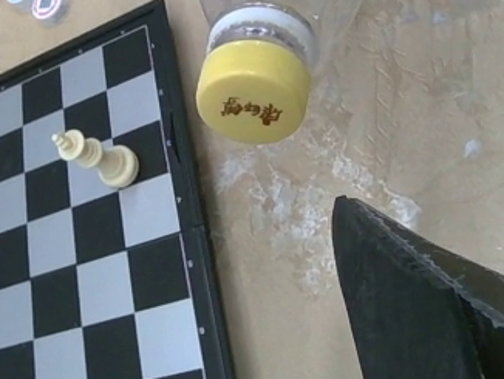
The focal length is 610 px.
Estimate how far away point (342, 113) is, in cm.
33.7
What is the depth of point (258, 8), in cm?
16.5
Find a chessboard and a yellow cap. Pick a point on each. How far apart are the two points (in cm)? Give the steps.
Chessboard: at (95, 375), depth ≈ 32.9 cm
Yellow cap: at (252, 88), depth ≈ 15.4 cm
Offset in the image plane ≈ 16.4 cm
Depth offset = 32.9 − 15.4 = 17.5 cm
Total distance = √(offset in the image plane² + depth offset²) = √(16.4² + 17.5²) = 24.0 cm
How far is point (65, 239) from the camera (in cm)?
37.0
